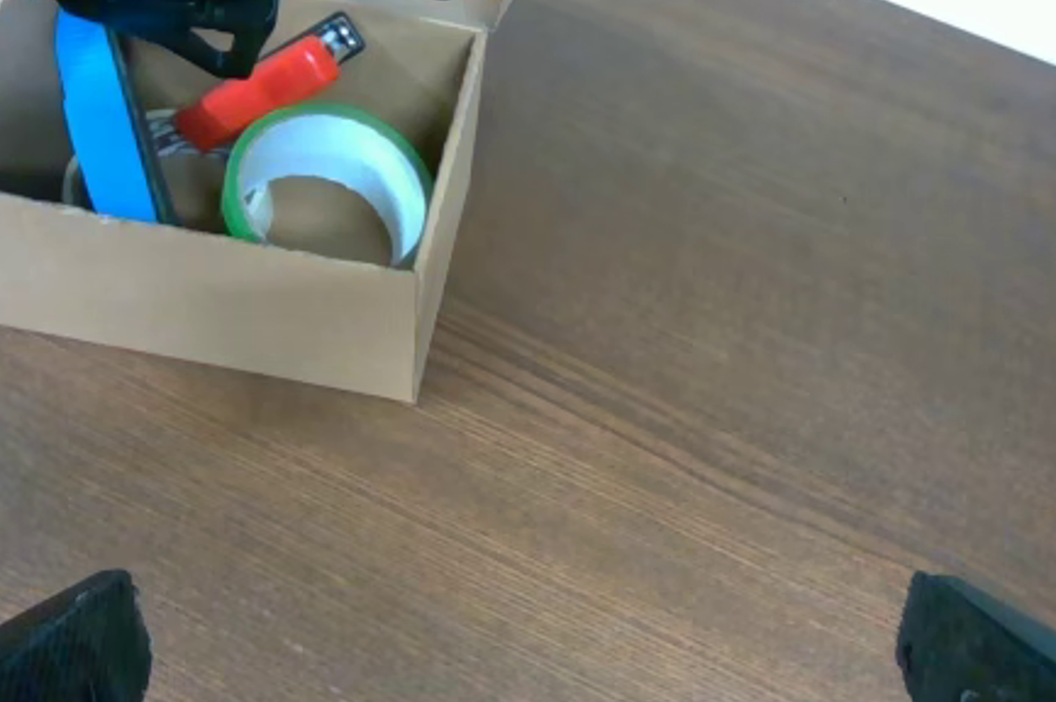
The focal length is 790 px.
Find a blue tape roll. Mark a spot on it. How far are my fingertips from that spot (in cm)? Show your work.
Where the fingertips would meet: at (527, 612), depth ≈ 9.5 cm
Blue tape roll: at (110, 140), depth ≈ 31.0 cm
Ahead = object depth - fingertip depth = 31.0 - 9.5 = 21.5 cm
Right of the fingertips ≈ -16.4 cm
Down from the fingertips ≈ -10.6 cm
Distance = sqrt(ahead^2 + right^2 + down^2) = sqrt(21.5^2 + (-16.4)^2 + (-10.6)^2) = 29.0 cm
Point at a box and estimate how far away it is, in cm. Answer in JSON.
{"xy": [176, 291], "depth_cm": 29.8}
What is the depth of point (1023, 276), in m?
0.46
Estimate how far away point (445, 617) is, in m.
0.31
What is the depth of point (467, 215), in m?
0.42
